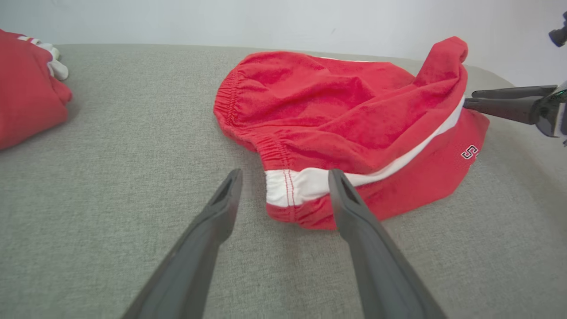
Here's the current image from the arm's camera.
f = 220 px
(1) Tell me how far into the scene the spot at pixel (349, 231) sits, measured from the camera. Answer in m.
Solution: 0.079
(2) When you look at this picture and think about how far things are from the camera, which would you say is nearer, the spot at pixel (395, 68) or the spot at pixel (488, 269)?
Solution: spot at pixel (488, 269)
(3) The spot at pixel (296, 187) closer than 0.07 m to the lens? (Y/N)
Solution: N
(4) In three-dimensional space, how far apart are the spot at pixel (349, 231) and the spot at pixel (395, 68) (m)?
Solution: 0.285
(5) Let me know the depth of the spot at pixel (234, 197). Answer in m.
Solution: 0.090
